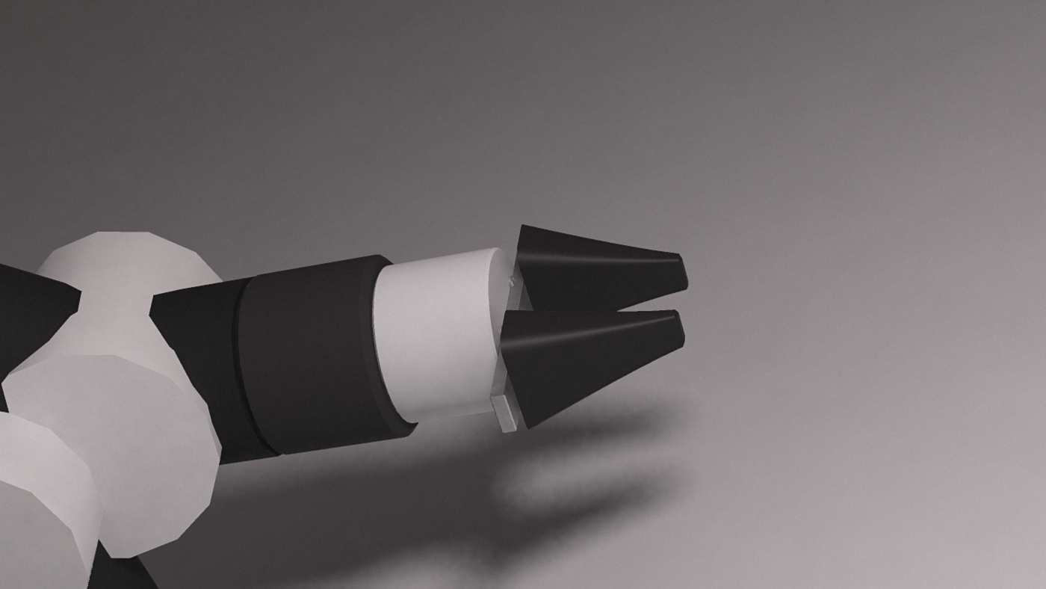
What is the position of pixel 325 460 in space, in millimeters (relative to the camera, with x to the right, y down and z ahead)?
(-103, 87, 1014)

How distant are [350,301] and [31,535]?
0.149 metres

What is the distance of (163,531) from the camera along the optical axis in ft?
2.573

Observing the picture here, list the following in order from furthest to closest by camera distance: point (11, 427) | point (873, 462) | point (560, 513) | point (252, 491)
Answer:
point (252, 491), point (560, 513), point (873, 462), point (11, 427)

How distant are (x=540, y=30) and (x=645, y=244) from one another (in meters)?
0.378

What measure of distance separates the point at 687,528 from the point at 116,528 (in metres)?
0.242

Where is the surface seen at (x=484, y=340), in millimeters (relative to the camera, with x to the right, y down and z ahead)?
(-15, 18, 741)

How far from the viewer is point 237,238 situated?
131.0cm

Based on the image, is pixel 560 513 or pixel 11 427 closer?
pixel 11 427

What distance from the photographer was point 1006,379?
2.743 feet

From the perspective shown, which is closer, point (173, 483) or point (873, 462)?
point (173, 483)

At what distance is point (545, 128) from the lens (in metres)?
1.255

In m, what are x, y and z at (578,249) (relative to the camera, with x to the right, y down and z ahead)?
(0.022, -0.018, 0.774)

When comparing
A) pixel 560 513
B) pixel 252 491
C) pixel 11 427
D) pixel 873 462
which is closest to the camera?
pixel 11 427

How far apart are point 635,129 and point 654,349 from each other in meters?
0.476

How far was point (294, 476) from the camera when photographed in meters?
1.014

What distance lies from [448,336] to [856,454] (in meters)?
0.201

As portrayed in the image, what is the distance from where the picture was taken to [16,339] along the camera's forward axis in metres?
0.750

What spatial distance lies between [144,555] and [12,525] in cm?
28.5

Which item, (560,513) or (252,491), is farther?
(252,491)

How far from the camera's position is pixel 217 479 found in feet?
3.426

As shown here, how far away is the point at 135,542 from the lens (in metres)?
0.786

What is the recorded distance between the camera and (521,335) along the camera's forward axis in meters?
0.729
